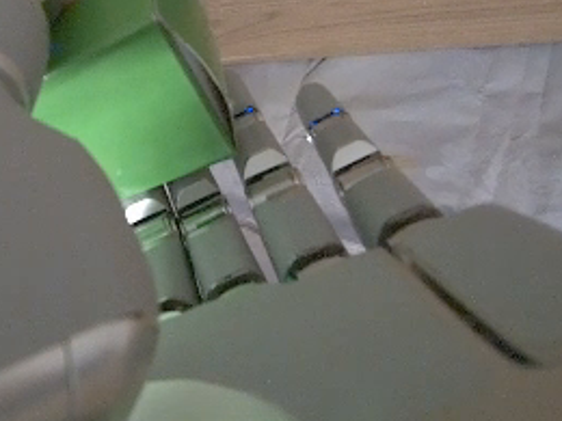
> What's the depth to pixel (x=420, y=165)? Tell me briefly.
Somewhere near 482 mm.
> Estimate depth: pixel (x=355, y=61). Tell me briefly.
Close to 557 mm.
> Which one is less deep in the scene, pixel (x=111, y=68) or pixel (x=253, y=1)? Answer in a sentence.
Pretty sure it's pixel (x=111, y=68).
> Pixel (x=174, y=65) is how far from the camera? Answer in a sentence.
The depth is 104 mm.
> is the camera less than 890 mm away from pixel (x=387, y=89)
Yes.
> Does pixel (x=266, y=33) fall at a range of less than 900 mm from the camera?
Yes.
